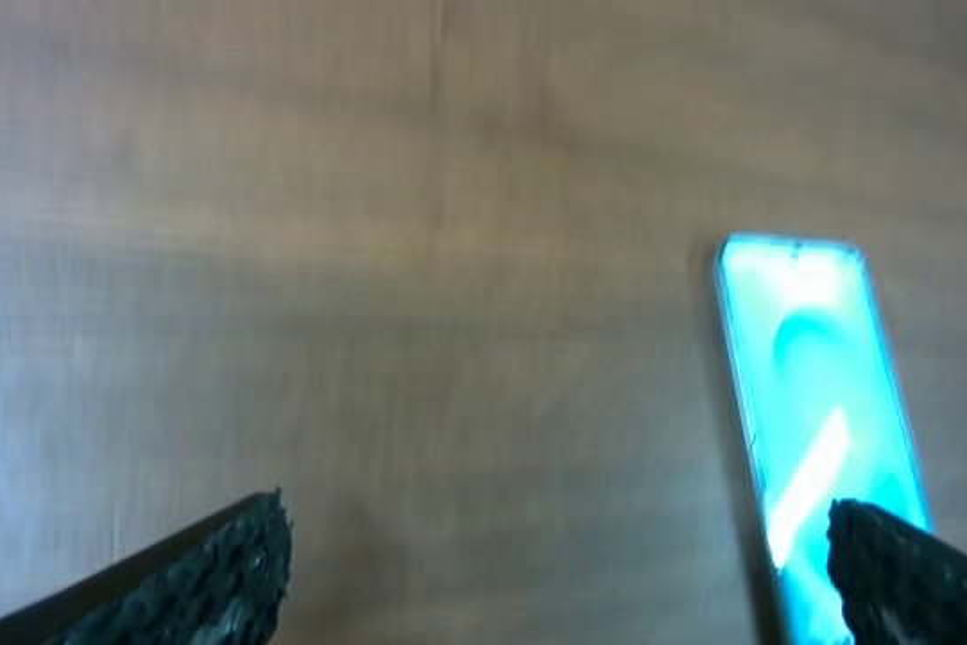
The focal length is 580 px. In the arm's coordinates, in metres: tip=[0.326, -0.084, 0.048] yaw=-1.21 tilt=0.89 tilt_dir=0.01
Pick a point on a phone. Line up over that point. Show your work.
Phone: pixel (810, 355)
Spot straight below the gripper: (478, 535)
Error right in the picture ~ 0.114 m
Error up in the picture ~ 0.061 m
Picture right, in the arm's axes = (cos(yaw), sin(yaw)) = (cos(-1.21), sin(-1.21)) = (0.353, -0.936)
Picture up, in the arm's axes = (-sin(yaw), cos(yaw)) = (0.936, 0.353)
Move = error right * picture right + error up * picture up = 0.114 * (0.353, -0.936) + 0.061 * (0.936, 0.353) = (0.097, -0.085) m
New position = tip + move = (0.326, -0.084) + (0.097, -0.085) = (0.423, -0.169) m
Distance to move = sqrt(0.097**2 + (-0.085)**2) = 0.129 m
Lined up before the move (within 0.02 m)? 0.129 >= 0.02, so no
